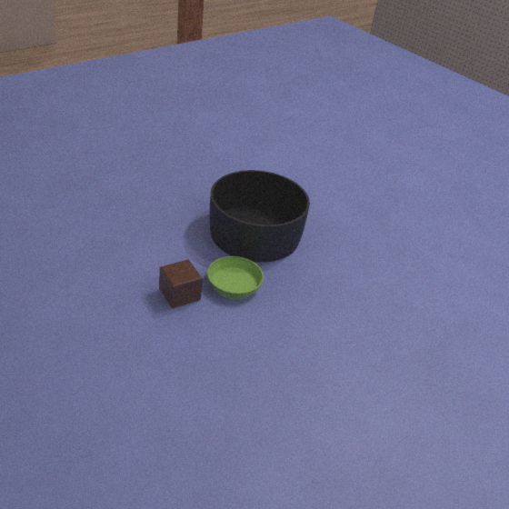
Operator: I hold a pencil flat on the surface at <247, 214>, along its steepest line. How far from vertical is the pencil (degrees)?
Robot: 90
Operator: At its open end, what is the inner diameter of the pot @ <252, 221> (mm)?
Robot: 99
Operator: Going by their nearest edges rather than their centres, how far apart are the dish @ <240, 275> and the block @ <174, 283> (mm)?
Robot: 13
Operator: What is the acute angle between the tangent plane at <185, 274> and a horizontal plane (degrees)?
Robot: 0
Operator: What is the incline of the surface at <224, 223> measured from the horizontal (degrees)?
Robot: 89
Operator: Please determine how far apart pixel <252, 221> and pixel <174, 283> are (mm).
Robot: 160
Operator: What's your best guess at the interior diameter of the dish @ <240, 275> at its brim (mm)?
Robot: 51
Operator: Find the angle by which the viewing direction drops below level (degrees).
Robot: 39
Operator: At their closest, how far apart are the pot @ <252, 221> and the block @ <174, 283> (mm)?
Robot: 58
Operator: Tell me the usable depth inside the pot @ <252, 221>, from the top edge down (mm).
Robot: 44
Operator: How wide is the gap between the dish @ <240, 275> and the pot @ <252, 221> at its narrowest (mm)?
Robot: 10
